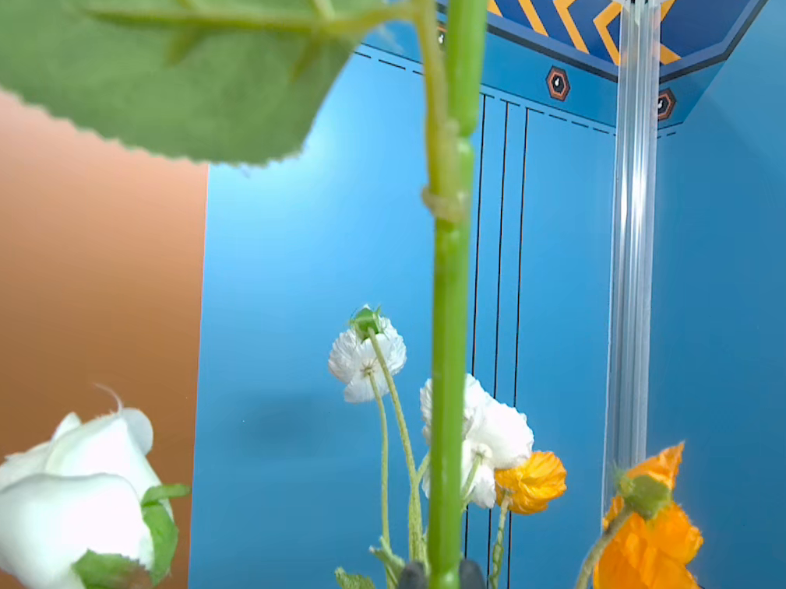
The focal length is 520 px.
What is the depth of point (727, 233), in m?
0.692
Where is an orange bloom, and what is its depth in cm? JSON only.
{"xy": [535, 484], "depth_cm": 34.0}
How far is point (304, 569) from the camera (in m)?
0.553
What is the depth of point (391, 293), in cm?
60.6
